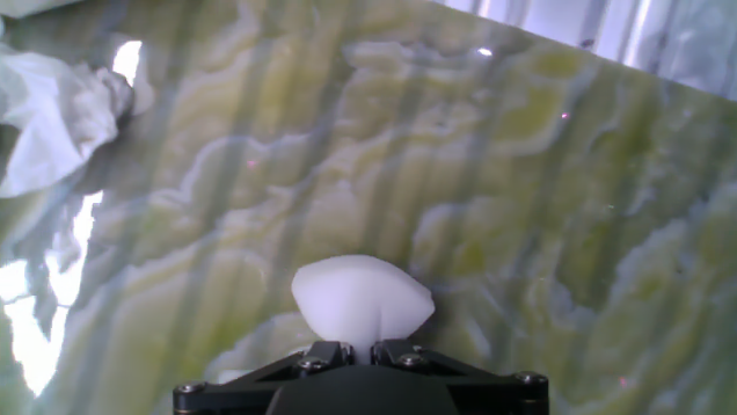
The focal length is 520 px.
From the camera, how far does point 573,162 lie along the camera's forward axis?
271 millimetres

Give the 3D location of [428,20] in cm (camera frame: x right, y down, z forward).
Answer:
(3.1, -9.6, 26.8)

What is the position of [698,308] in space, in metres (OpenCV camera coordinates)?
(0.172, 0.053, 0.274)

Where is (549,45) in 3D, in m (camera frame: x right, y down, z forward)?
(0.093, -0.083, 0.269)

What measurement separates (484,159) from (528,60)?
0.181 ft

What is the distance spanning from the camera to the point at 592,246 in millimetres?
272

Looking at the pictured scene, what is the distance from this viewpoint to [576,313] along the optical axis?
0.897 feet

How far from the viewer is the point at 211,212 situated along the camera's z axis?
0.890 ft

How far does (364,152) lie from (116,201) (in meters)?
0.130

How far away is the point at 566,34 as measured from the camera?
0.269 meters

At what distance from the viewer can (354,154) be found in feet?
0.887

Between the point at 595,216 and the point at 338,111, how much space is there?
143mm

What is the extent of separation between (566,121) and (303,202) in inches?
5.60

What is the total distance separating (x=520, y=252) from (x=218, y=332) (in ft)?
0.533

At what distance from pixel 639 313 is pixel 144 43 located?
0.290 metres

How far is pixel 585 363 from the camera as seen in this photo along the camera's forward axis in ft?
0.900

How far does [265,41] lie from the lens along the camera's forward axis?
0.880 ft

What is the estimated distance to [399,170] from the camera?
0.889 feet
